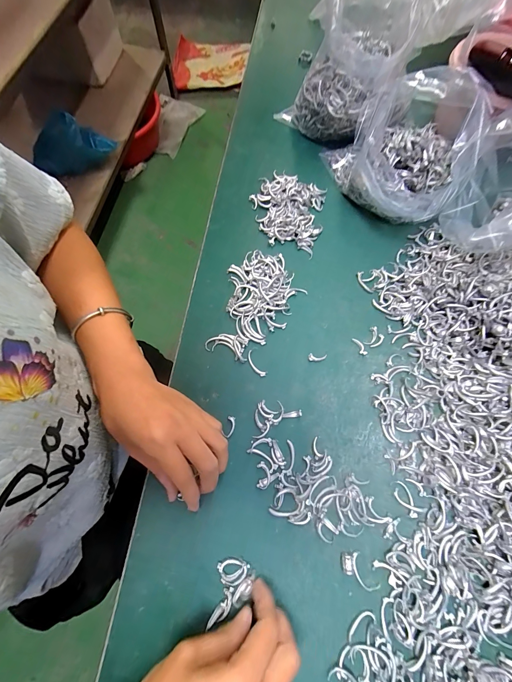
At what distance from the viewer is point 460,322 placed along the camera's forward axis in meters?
0.327

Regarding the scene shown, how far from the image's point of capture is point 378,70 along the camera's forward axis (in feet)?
1.028

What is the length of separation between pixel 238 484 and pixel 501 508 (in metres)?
0.238

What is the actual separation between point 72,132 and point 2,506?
1.097 metres

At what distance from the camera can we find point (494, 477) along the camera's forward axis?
0.903 feet

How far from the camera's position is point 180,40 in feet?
5.315

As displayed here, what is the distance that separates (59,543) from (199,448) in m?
0.169

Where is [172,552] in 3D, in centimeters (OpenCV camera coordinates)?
(-7.1, 17.9, 25.0)

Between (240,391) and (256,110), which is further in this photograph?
(256,110)

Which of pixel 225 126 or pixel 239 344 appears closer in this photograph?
pixel 239 344

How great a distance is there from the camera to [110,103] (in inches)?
48.60

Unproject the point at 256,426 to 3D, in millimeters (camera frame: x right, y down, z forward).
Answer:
(0, 84, 289)

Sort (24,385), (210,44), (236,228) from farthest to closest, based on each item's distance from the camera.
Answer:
(210,44) → (236,228) → (24,385)

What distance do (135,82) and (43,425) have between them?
158.4cm

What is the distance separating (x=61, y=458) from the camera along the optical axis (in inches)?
8.69

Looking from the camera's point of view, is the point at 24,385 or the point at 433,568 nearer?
the point at 24,385

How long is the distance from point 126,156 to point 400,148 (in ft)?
4.504

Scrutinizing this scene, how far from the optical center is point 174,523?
258mm

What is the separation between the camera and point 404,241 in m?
0.375

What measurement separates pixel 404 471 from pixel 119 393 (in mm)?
270

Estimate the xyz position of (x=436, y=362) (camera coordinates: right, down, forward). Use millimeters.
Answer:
(194, 23, 317)

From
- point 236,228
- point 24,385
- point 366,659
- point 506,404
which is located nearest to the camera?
point 24,385

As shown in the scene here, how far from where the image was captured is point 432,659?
0.229 meters
